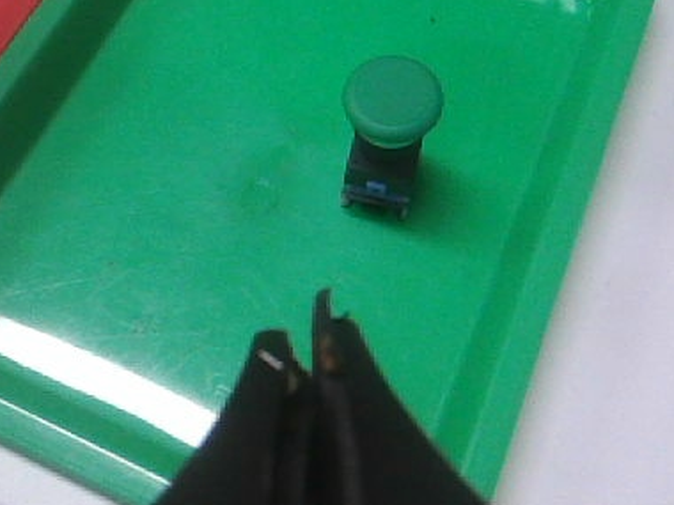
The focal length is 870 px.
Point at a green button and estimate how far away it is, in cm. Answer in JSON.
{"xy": [394, 98], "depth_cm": 32.7}
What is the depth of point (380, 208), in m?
0.39
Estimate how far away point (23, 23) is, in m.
0.41
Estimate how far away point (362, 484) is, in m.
0.08
